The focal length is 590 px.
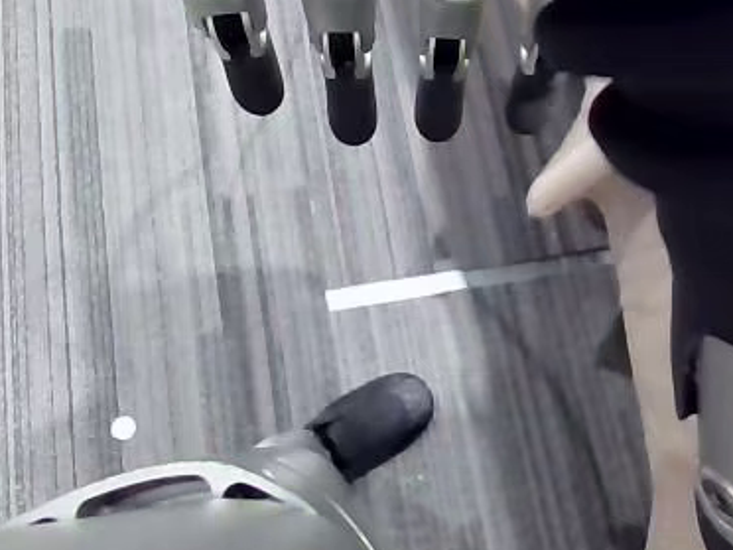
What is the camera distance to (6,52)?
66.0 cm

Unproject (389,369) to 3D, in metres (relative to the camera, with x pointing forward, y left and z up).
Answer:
(0.604, -0.025, -0.092)

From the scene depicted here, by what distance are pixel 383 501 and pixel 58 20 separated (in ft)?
1.928

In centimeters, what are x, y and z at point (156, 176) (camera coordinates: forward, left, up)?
(63.9, 20.7, 10.1)

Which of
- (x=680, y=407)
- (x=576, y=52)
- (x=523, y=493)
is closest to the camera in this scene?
(x=576, y=52)

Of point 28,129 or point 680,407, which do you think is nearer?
point 680,407

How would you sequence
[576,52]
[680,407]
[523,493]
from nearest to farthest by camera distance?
[576,52], [680,407], [523,493]

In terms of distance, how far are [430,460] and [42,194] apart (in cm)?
45.7

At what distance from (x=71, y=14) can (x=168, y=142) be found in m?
0.174

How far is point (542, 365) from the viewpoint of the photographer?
59.4 cm

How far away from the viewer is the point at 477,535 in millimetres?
571

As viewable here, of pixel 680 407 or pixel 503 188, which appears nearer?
pixel 680 407

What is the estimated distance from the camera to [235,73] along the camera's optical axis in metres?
0.168

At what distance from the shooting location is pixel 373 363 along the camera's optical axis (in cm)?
60.5

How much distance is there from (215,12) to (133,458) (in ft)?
1.747

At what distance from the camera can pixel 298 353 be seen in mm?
608

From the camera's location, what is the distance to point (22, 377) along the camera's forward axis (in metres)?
0.615

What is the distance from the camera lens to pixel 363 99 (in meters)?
0.191

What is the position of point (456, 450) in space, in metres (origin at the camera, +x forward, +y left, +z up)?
(0.585, -0.088, -0.168)

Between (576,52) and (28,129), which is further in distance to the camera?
(28,129)

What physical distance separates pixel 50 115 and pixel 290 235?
26.7 cm

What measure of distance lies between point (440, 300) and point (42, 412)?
37.3 cm

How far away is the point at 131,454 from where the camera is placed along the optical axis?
1.962 feet
